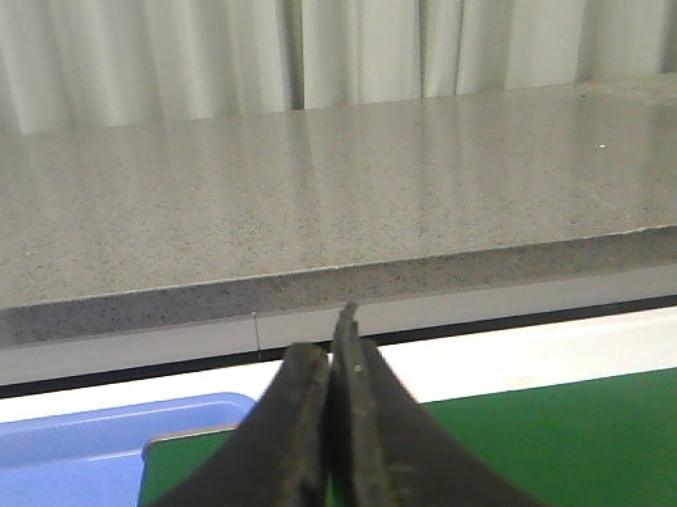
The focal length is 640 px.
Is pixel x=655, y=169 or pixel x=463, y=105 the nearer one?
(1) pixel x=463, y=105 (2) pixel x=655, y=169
2
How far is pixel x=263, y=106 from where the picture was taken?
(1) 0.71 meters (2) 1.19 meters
2
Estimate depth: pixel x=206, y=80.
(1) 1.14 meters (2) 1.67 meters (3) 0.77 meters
1
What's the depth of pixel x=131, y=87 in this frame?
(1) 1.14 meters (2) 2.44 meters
1
